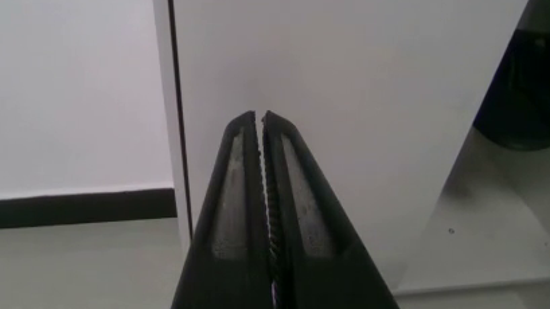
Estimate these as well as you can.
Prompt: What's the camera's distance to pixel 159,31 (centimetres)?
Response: 24.4 centimetres

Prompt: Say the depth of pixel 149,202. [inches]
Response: 27.2 inches

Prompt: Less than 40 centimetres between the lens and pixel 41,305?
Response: Nope

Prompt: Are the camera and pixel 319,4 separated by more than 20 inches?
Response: Nope

